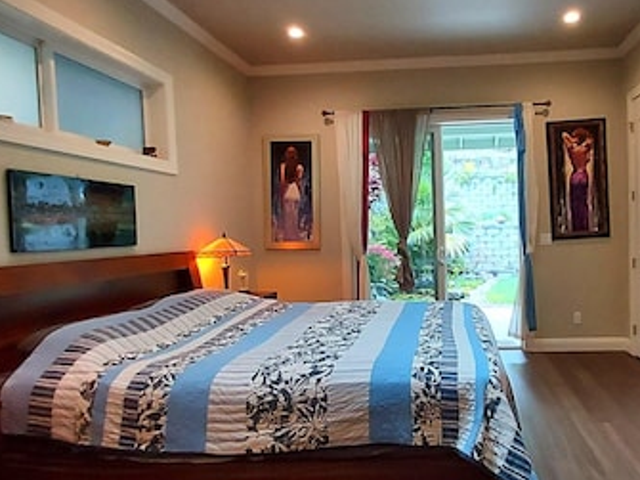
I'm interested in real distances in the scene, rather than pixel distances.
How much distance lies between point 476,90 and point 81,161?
10.7 ft

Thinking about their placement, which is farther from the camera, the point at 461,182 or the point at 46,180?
the point at 461,182

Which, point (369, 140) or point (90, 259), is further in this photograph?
point (369, 140)

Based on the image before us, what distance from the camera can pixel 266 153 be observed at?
17.3ft

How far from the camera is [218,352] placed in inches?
94.2

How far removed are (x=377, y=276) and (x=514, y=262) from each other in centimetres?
130

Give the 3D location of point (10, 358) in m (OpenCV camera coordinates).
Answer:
(-1.24, 0.49, 2.50)

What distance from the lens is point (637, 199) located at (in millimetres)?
4232

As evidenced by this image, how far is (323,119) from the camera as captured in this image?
201 inches

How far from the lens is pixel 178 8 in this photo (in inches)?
155

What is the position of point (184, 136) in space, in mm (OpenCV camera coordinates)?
(-925, -731, 4084)

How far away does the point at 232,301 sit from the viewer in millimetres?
3544

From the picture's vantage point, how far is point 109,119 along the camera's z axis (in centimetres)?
353

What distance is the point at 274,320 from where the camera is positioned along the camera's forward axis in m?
3.17

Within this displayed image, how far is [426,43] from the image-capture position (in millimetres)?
4422

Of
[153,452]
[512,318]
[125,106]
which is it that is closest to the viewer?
[153,452]

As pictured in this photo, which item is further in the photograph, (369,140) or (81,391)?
(369,140)

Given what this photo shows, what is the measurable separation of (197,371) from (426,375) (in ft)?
2.78

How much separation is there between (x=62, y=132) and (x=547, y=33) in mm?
3451

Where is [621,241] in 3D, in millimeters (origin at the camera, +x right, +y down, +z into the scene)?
(2699, 19, 4497)

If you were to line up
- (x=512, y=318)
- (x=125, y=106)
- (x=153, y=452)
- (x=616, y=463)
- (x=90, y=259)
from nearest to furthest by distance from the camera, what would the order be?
(x=153, y=452) → (x=616, y=463) → (x=90, y=259) → (x=125, y=106) → (x=512, y=318)

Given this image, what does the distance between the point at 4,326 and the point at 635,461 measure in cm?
292

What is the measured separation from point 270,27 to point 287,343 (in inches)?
106
